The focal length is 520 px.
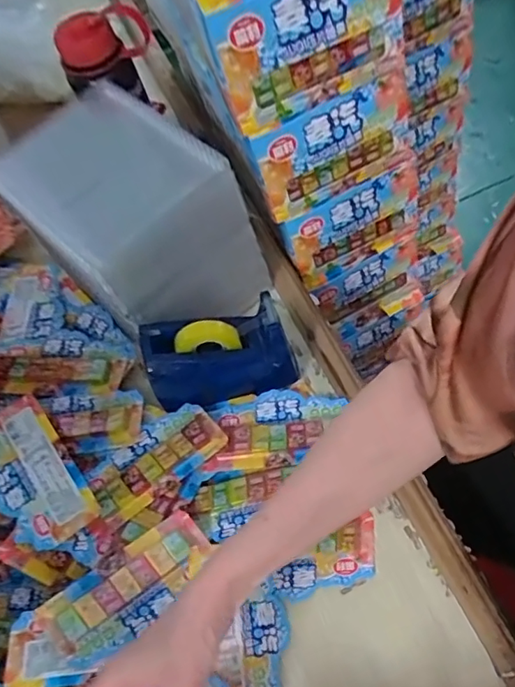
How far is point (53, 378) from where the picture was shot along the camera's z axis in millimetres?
575

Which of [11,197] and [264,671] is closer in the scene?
[264,671]

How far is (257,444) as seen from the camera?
1.603 ft

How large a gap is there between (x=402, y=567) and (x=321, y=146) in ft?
1.273

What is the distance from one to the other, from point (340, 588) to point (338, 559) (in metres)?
0.026

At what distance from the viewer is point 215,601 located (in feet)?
1.063

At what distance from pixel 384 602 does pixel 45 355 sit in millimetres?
428

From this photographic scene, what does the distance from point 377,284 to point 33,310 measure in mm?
391

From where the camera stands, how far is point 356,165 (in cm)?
56.6

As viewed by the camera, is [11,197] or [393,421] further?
[11,197]

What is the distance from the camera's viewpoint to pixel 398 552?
409 millimetres

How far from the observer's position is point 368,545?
0.419 metres

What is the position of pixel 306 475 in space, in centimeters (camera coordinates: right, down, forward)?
(3.4, 9.2, 34.9)

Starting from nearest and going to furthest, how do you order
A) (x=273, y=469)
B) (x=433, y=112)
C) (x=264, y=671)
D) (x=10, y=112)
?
(x=264, y=671) < (x=273, y=469) < (x=433, y=112) < (x=10, y=112)

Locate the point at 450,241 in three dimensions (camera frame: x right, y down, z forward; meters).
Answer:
(0.349, -0.170, 0.969)

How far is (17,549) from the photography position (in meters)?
0.472

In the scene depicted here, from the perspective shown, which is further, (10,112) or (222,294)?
(10,112)

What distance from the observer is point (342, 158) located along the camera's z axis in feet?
1.822

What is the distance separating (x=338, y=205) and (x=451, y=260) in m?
0.479

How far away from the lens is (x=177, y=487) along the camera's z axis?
47.8cm

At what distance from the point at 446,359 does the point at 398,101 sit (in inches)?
12.44

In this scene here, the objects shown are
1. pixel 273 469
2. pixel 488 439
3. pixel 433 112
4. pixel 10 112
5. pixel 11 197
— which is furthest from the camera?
pixel 10 112

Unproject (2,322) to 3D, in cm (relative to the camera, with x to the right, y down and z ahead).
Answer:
(-26.7, -0.7, 64.7)
